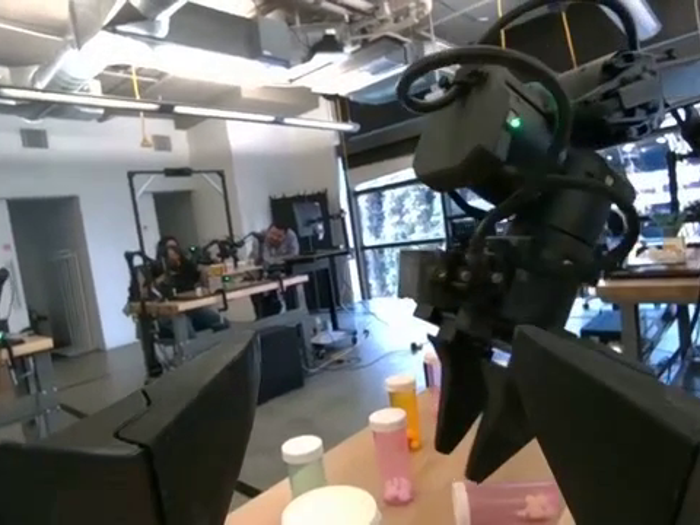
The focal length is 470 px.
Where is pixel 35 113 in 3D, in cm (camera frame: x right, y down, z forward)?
(-315.8, -150.1, 465.4)

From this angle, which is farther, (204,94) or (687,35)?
(204,94)

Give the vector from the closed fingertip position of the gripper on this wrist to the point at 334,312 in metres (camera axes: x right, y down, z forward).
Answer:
(-0.158, 0.460, 4.397)

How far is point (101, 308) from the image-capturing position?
4.963 m

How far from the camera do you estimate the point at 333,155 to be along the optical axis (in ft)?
17.941

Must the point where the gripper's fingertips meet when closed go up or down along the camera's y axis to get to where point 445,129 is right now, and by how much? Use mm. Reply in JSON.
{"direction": "up", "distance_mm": 99}

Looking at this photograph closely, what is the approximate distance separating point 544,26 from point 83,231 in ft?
16.254

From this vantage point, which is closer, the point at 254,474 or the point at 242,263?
the point at 254,474

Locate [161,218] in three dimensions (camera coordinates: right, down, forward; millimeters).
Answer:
(-1956, -460, 4844)

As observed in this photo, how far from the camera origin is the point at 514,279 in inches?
11.12

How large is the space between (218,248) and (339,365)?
1375mm

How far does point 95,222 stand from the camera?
4.988 metres

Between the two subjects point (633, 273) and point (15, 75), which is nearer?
point (633, 273)

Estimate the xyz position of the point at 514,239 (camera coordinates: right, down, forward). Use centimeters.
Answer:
(9.8, -1.4, 28.5)

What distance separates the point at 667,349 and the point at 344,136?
3.900 m

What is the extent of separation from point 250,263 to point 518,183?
3.725 m

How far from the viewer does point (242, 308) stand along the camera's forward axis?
378.3 cm

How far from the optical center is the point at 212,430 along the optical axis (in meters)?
0.077

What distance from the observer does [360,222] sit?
5395mm

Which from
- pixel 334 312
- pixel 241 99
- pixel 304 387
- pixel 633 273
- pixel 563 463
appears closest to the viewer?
pixel 563 463

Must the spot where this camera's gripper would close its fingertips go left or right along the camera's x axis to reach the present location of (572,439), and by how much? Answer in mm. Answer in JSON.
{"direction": "right", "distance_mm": 31}

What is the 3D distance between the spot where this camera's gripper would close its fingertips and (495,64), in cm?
21.1

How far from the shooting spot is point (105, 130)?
5.072m

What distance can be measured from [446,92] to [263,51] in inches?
138.64

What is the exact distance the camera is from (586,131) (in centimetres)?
29.0

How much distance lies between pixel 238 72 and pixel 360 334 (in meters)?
2.613

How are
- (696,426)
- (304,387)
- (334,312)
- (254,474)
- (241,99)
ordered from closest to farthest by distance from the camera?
(696,426)
(254,474)
(304,387)
(334,312)
(241,99)
